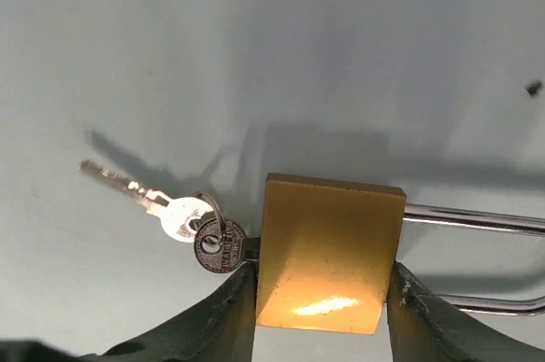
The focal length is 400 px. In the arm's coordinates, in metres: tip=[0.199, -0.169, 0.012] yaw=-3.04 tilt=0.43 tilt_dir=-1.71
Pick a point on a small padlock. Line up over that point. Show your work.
Small padlock: pixel (331, 232)
Going straight down, the gripper lands at: (325, 275)
Gap right in the image ≈ 0.001 m
Gap up in the image ≈ 0.023 m
Image right, in the arm's axes = (cos(yaw), sin(yaw)) = (cos(-3.04), sin(-3.04)) = (-0.995, -0.101)
Image up, in the arm's axes = (-sin(yaw), cos(yaw)) = (0.101, -0.995)
Move = gap right · image right + gap up · image up = 0.001 · (-0.995, -0.101) + 0.023 · (0.101, -0.995) = (0.001, -0.023) m
Target = tip + move = (0.199, -0.169) + (0.001, -0.023) = (0.200, -0.192) m
Length of the move = √(0.001² + (-0.023)²) = 0.023 m
Already lined up (within 0.02 m)? 0.023 ≥ 0.02, so no
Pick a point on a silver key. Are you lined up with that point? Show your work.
Silver key: pixel (179, 212)
Going straight down, the gripper lands at: (325, 275)
Gap right in the image ≈ -0.050 m
Gap up in the image ≈ 0.026 m
Image right, in the arm's axes = (cos(yaw), sin(yaw)) = (cos(-3.04), sin(-3.04)) = (-0.995, -0.101)
Image up, in the arm's axes = (-sin(yaw), cos(yaw)) = (0.101, -0.995)
Move = gap right · image right + gap up · image up = -0.050 · (-0.995, -0.101) + 0.026 · (0.101, -0.995) = (0.052, -0.021) m
Target = tip + move = (0.199, -0.169) + (0.052, -0.021) = (0.251, -0.190) m
Length of the move = √(0.052² + (-0.021)²) = 0.056 m
Lined up (within 0.02 m)? 0.056 ≥ 0.02, so no
